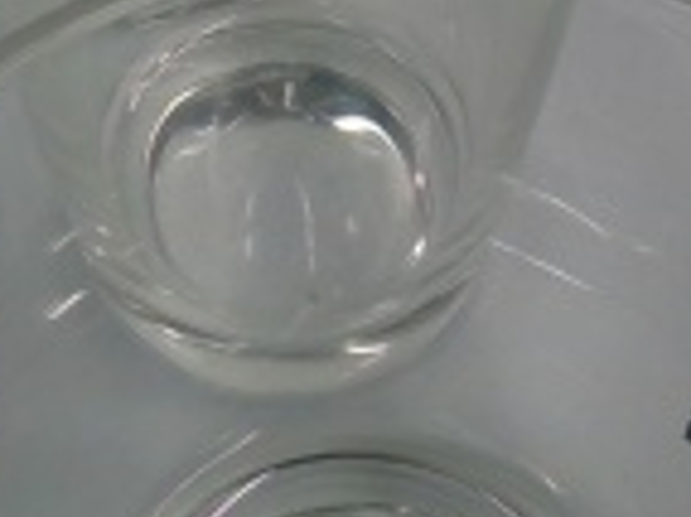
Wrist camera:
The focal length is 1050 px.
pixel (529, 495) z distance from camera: 0.12 meters.
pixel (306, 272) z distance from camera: 0.14 meters.
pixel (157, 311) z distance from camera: 0.14 meters.
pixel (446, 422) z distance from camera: 0.13 meters.
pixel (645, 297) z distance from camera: 0.15 meters.
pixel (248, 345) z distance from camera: 0.14 meters.
